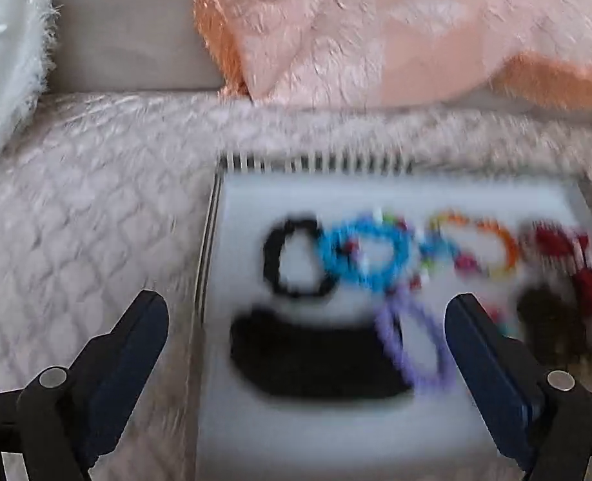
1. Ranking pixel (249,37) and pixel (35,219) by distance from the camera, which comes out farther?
pixel (249,37)
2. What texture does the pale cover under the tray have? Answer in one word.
Quilted
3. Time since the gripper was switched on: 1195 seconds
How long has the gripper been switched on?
The gripper has been switched on for 1195 seconds.
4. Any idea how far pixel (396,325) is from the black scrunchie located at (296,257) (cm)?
8.3 centimetres
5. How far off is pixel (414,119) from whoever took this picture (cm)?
38.4 centimetres
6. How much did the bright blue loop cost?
I can't tell the price of the blue loop from the photo.
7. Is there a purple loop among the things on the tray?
Yes, there is.
